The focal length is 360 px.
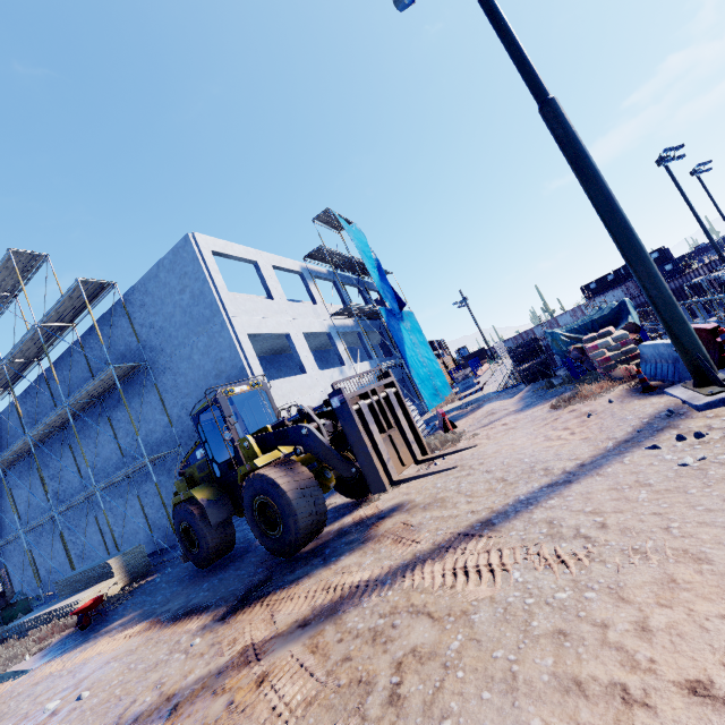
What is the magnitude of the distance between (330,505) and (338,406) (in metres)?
5.23

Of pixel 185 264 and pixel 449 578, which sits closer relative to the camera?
pixel 449 578

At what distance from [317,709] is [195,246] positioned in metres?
15.6

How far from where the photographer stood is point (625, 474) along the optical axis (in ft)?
15.6

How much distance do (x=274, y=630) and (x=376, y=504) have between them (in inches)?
156

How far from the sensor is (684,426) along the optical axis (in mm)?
5305

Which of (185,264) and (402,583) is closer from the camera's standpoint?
(402,583)

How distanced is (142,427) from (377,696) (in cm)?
1788

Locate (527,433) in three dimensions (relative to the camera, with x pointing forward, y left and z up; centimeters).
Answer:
(916, -416, -179)

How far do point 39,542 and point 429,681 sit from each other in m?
29.9

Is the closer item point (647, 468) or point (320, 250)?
point (647, 468)

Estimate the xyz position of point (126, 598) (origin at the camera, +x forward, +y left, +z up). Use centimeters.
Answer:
(1102, 718, -718)

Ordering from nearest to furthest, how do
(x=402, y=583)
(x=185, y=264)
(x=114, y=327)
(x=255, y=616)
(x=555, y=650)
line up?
(x=555, y=650) → (x=402, y=583) → (x=255, y=616) → (x=185, y=264) → (x=114, y=327)

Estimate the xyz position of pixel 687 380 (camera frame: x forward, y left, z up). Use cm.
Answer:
(698, -625, -34)

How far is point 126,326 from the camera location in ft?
56.5

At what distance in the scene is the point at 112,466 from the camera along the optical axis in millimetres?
18656

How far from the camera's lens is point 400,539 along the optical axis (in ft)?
19.5

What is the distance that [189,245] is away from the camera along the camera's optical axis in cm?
1502

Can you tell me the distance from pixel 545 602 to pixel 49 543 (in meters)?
29.5

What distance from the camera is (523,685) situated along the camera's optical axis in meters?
2.50

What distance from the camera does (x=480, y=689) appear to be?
2.63 metres

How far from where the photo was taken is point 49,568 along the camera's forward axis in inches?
883

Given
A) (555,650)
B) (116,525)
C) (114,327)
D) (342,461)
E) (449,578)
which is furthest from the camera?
(116,525)
